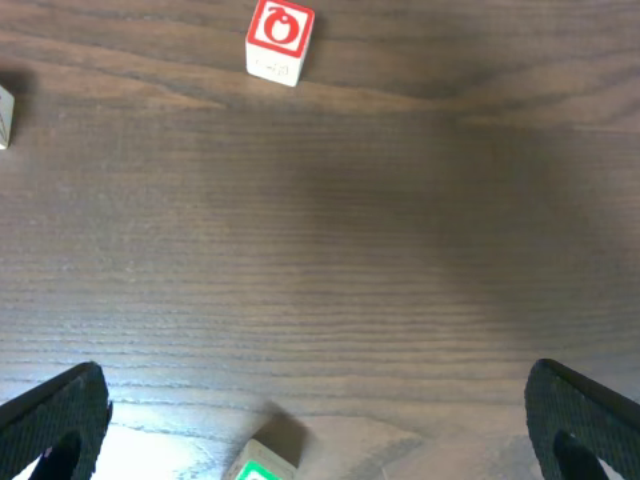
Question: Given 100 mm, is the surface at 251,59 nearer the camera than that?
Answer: No

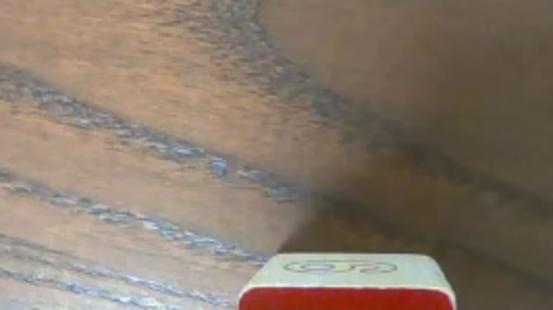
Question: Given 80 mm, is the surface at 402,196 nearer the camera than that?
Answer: No

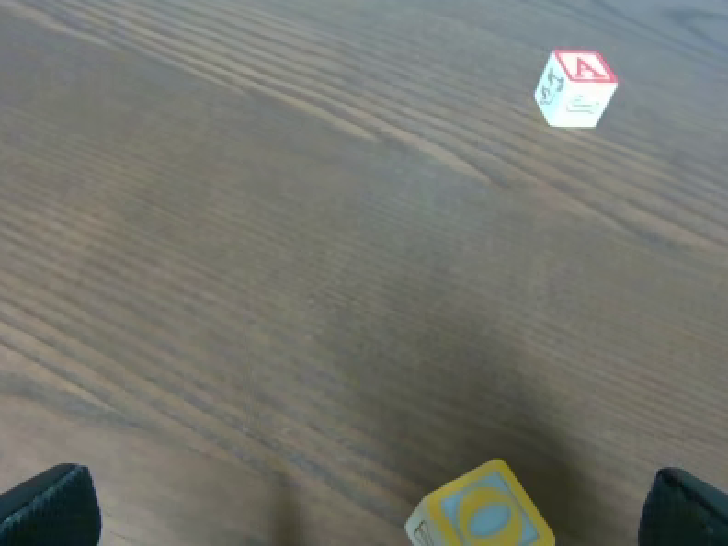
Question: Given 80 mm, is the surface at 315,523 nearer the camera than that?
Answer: No

